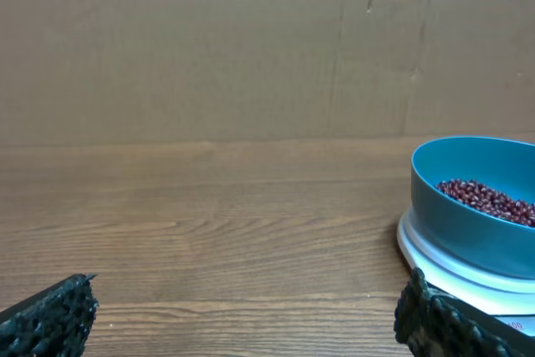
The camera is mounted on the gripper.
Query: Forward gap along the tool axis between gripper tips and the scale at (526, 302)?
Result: Still 119 millimeters.
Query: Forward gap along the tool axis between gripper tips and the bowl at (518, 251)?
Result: Still 116 millimeters.
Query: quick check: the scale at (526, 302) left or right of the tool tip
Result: The answer is right.
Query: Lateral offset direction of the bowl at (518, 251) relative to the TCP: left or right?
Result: From what I can see, right.
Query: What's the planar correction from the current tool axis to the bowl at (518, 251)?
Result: The gripper should go 196 millimeters right and 78 millimeters down.
